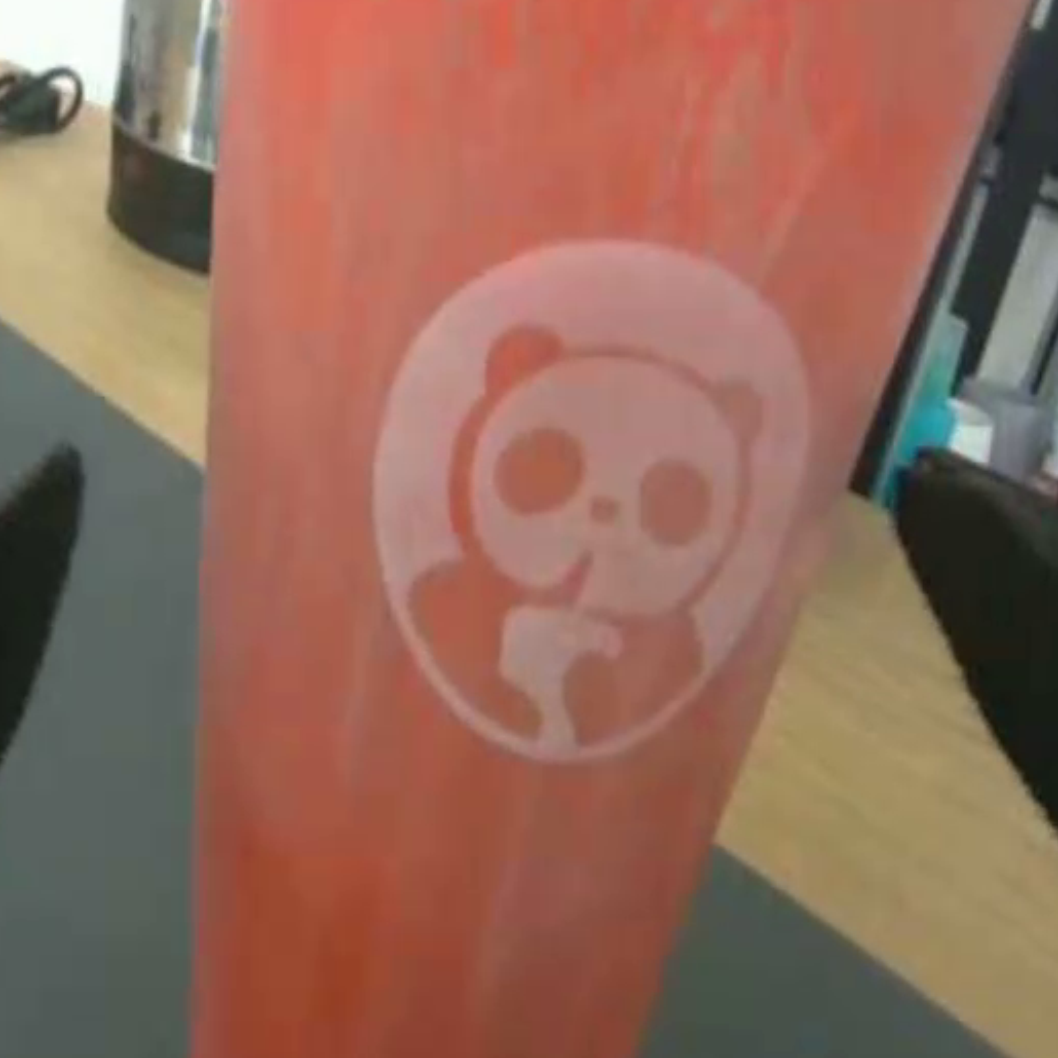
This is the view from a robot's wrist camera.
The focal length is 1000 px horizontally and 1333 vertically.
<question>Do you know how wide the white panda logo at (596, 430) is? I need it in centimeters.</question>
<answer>4.0 centimeters.</answer>
